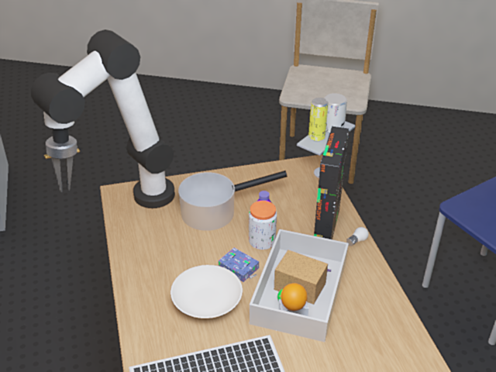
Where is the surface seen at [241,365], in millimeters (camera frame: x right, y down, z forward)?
(-16, 434, 1619)

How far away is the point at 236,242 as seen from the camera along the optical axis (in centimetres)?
198.9

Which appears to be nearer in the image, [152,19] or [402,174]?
[402,174]

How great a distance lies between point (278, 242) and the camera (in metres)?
1.919

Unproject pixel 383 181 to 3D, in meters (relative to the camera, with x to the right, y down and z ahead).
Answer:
(0.729, -0.023, 3.610)

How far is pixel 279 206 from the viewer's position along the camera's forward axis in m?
2.121

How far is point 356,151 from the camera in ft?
11.369

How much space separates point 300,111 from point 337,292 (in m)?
2.472

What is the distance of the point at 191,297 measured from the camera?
180.9 cm

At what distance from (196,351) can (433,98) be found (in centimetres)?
299.1

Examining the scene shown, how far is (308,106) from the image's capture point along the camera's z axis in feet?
11.004

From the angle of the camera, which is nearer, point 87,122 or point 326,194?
point 326,194

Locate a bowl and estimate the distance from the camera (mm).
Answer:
(206,291), 1826 mm

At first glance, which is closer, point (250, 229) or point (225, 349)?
point (225, 349)

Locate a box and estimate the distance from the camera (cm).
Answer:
(331,183), 181.3 cm

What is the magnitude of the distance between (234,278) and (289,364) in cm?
29.4

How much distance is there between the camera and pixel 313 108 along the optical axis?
6.747 ft

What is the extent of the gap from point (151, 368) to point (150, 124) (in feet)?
2.326

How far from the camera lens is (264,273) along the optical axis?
1.793m
